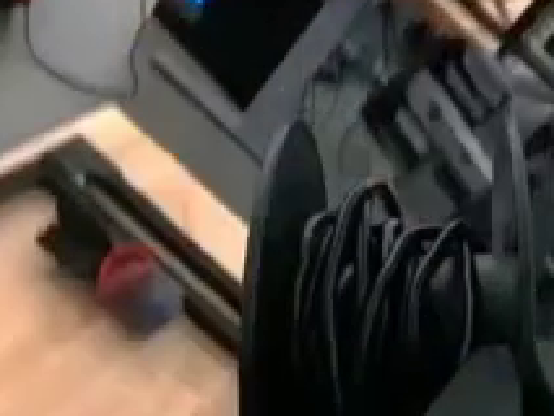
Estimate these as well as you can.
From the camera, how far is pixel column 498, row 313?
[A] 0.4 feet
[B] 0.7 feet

[A] 0.4 feet

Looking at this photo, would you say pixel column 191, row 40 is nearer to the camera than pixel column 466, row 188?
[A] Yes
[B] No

[B] No

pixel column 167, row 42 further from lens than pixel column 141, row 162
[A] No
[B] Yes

[B] Yes

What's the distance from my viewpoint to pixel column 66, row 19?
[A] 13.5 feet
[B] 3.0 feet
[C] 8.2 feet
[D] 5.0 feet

[C] 8.2 feet

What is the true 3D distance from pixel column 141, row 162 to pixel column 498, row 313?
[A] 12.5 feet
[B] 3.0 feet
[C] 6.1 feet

[B] 3.0 feet

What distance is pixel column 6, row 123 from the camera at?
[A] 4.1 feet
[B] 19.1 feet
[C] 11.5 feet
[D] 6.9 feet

[D] 6.9 feet

